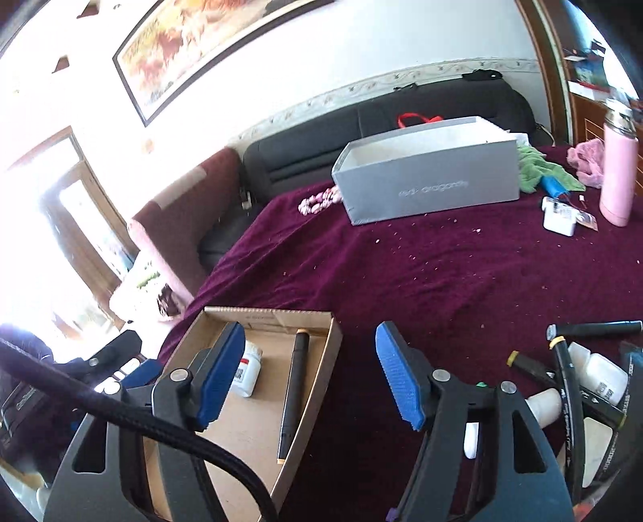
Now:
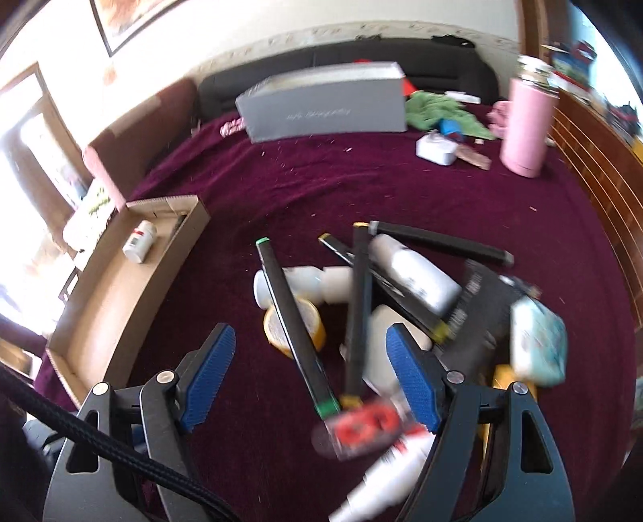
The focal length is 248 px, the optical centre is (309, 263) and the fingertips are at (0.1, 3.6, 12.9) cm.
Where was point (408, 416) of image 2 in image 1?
out of view
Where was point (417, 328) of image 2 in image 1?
[607, 426]
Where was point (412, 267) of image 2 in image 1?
[602, 372]
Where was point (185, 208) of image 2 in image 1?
[306, 325]
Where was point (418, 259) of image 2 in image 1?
[604, 362]
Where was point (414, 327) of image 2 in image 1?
[605, 426]
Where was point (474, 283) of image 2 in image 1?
[631, 364]
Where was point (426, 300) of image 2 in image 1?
[612, 399]
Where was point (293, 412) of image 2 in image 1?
out of view
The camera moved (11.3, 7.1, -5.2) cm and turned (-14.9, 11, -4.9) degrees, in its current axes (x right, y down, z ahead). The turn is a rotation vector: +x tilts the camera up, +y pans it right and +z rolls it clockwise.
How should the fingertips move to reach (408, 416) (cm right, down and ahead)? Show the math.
Same point in image 1: out of view, so can't triangulate
Depth ≈ 11.6 cm
Right of the camera ≈ 5.8 cm
Down from the camera ≈ 9.0 cm
Offset = (right, down, depth) − fingertips = (5.8, 9.0, 11.6) − (0.1, 3.6, 12.9) = (5.7, 5.4, -1.3) cm
Would the fingertips close on that exact spot? no
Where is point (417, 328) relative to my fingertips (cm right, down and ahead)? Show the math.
Same point in image 1: (607, 426)
Lens distortion: too large to triangulate
Depth ≈ 15.2 cm
Right of the camera ≈ 7.3 cm
Down from the camera ≈ 4.3 cm
Offset = (right, down, depth) − fingertips = (7.3, 4.3, 15.2) − (0.1, 3.6, 12.9) = (7.2, 0.7, 2.3) cm
Would the fingertips close on that exact spot? no
